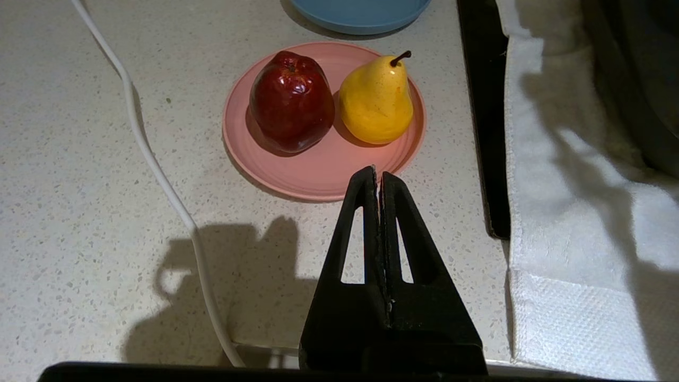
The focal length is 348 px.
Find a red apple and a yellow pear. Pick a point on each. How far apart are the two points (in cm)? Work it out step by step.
Red apple: at (291, 100), depth ≈ 27.4 cm
Yellow pear: at (375, 100), depth ≈ 29.3 cm
Offset in the image plane ≈ 6.9 cm
Depth offset = 29.3 − 27.4 = 1.9 cm
Distance = √(offset in the image plane² + depth offset²) = √(6.9² + 1.9²) = 7.2 cm
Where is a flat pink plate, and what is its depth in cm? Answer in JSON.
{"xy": [318, 174], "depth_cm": 32.6}
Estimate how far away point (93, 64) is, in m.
0.385
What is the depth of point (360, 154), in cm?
33.8
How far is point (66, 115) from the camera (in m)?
0.350
